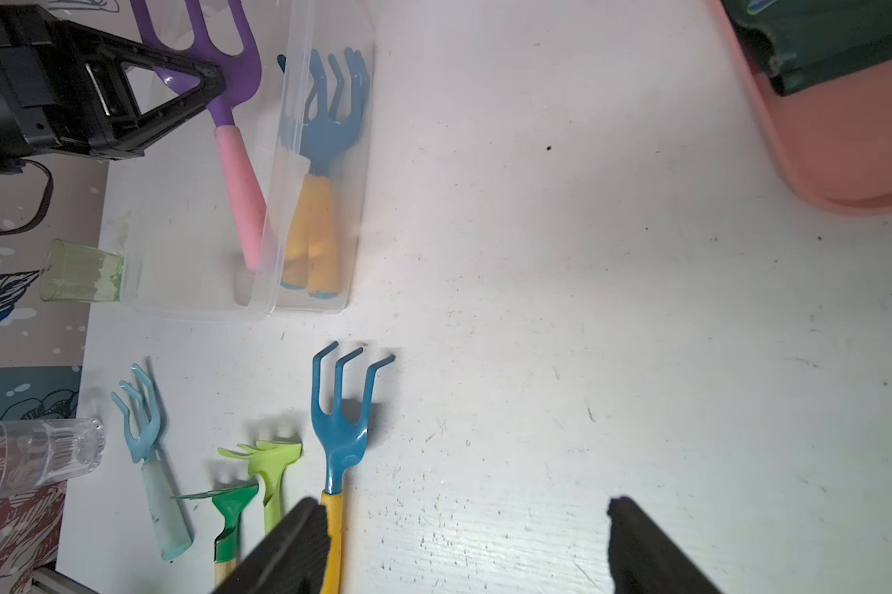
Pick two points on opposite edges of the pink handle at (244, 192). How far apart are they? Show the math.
Real span ~ 9.1 cm
Edge pixels: (228, 125), (259, 251)
Span in the image = sqrt((259 - 228)**2 + (251 - 125)**2) = 130 px
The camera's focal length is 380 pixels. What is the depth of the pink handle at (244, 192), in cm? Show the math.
Depth = focal length * real span / span in the image = 380 * 9.1 / 130 = 26.6 cm
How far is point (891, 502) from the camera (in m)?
0.183
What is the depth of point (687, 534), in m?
0.216
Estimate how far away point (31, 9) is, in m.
0.203
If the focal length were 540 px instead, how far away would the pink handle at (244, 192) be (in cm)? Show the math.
Depth = focal length * real span / span in the image = 540 * 9.1 / 130 = 37.8 cm
